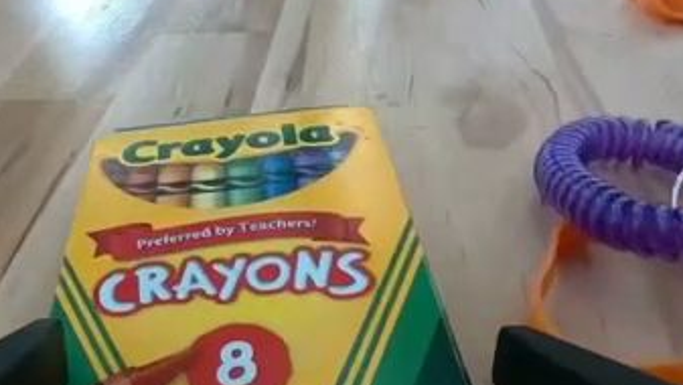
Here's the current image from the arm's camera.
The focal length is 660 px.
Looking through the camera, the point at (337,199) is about 13.9 cm away.
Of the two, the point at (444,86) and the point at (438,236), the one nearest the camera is the point at (438,236).
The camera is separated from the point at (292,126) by 16.3 cm.
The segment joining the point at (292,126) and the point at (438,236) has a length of 4.4 cm.
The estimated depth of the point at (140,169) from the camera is 15.0 cm.
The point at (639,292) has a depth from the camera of 13.4 cm.
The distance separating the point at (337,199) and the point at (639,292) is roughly 6.0 cm.
